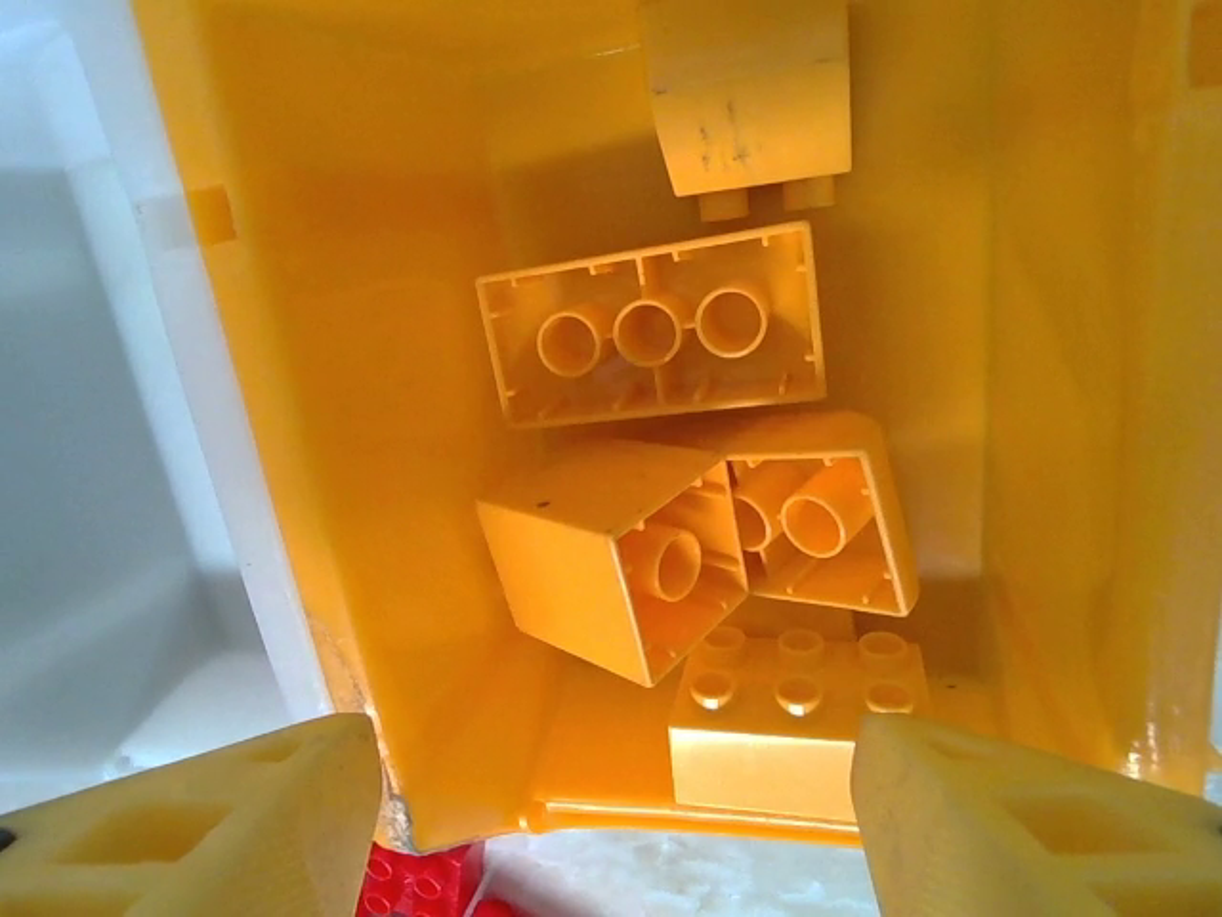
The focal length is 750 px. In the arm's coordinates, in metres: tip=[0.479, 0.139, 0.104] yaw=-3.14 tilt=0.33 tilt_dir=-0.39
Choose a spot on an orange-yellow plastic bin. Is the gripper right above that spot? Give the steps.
Orange-yellow plastic bin: pixel (379, 153)
Where the gripper would land: (695, 578)
Offset right in the picture: about -0.053 m
Offset up in the picture: about 0.072 m
Picture right, in the arm's axes = (cos(yaw), sin(yaw)) = (cos(-3.14), sin(-3.14)) = (-1.000, -0.002)
Picture up, in the arm's axes = (-sin(yaw), cos(yaw)) = (0.002, -1.000)
Move = offset right * picture right + offset up * picture up = -0.053 * (-1.000, -0.002) + 0.072 * (0.002, -1.000) = (0.053, -0.072) m
New position = tip + move = (0.479, 0.139) + (0.053, -0.072) = (0.532, 0.067) m
Distance to move = sqrt(0.053^2 + (-0.072)^2) = 0.089 m
Lined up (within 0.02 m)? 0.089 >= 0.02, so no
